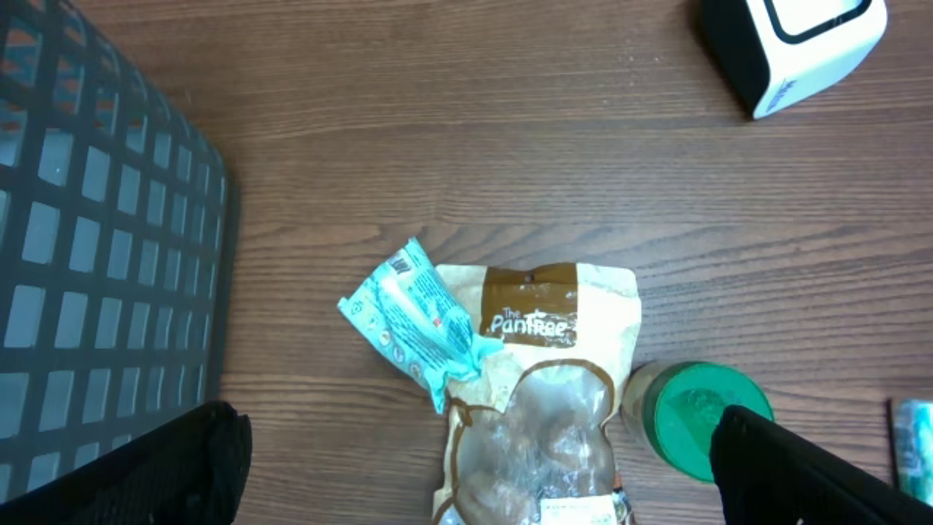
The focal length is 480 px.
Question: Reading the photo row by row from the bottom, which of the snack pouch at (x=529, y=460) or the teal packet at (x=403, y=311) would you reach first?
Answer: the snack pouch

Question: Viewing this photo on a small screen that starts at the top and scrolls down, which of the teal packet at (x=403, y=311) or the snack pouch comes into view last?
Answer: the snack pouch

